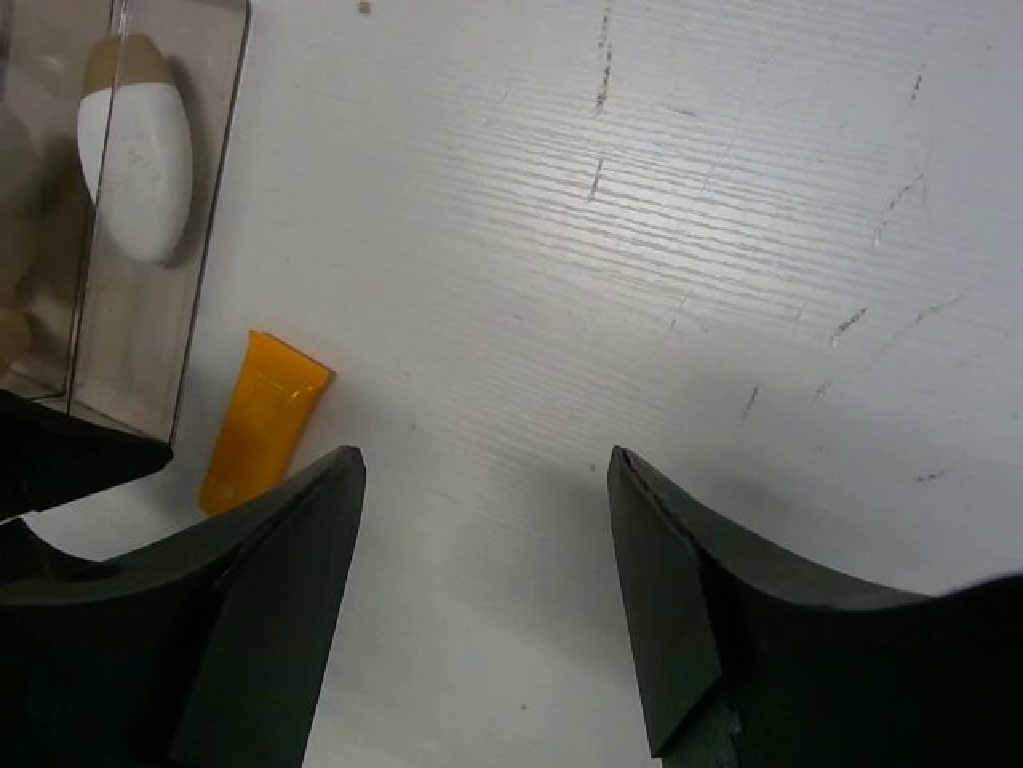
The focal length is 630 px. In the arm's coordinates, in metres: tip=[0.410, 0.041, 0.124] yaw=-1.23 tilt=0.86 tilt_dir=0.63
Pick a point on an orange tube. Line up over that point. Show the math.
Orange tube: at (264, 423)
Where the gripper would land: (583, 416)
Offset right in the picture ≈ -0.145 m
Offset up in the picture ≈ -0.008 m
Picture right, in the arm's axes = (cos(yaw), sin(yaw)) = (cos(-1.23), sin(-1.23)) = (0.334, -0.942)
Picture up, in the arm's axes = (-sin(yaw), cos(yaw)) = (0.942, 0.334)
Move = offset right × picture right + offset up × picture up = -0.145 × (0.334, -0.942) + (-0.008) × (0.942, 0.334) = (-0.056, 0.134) m
New position = tip + move = (0.410, 0.041) + (-0.056, 0.134) = (0.354, 0.175) m
Length of the move = √((-0.056)² + 0.134²) = 0.145 m
Lined up to begin with (within 0.02 m)? 0.145 ≥ 0.02, so no
